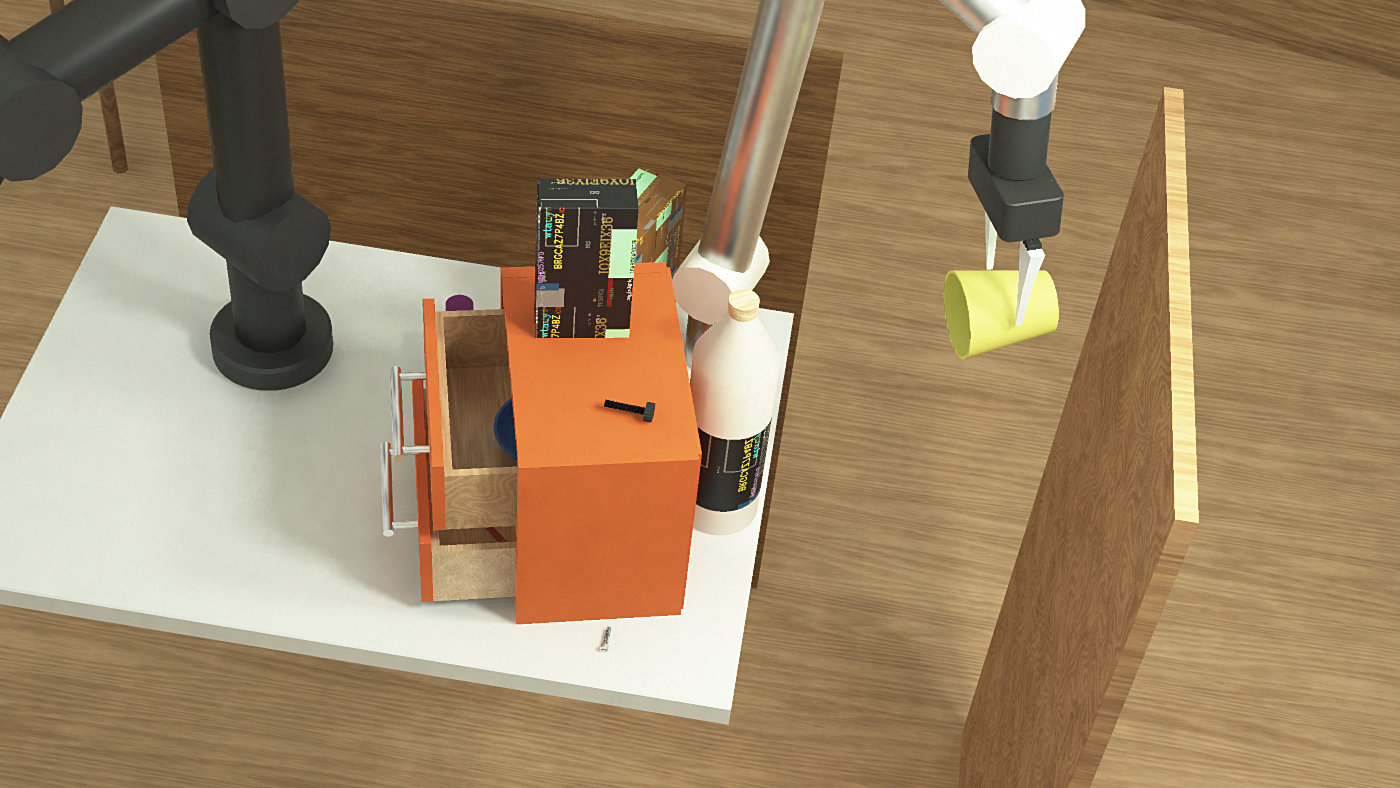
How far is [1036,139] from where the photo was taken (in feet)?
6.12

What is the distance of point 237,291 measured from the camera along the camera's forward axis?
2.17 metres

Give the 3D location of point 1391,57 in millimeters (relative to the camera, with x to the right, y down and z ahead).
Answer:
(1425, -693, 4138)

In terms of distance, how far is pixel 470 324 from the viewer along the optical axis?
2.06m

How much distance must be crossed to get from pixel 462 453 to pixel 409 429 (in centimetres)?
21.0

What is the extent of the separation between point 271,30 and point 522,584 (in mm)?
593

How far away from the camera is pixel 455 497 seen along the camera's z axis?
1927 millimetres

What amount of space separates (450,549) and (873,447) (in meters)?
1.47

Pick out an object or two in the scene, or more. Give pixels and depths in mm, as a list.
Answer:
- cup [994,310]: 1985 mm
- box [585,257]: 1910 mm

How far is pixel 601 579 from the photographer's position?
6.599 ft

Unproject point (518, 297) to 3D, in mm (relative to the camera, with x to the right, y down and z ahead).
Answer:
(-183, -97, 2023)

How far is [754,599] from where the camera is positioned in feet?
10.24

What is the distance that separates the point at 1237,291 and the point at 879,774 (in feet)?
4.23

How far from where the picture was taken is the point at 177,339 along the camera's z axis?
2281 mm

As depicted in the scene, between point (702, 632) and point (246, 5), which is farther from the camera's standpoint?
point (702, 632)

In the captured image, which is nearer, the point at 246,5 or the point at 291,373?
the point at 246,5

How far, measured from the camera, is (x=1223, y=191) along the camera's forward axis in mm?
3877

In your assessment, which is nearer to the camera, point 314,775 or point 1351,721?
point 314,775
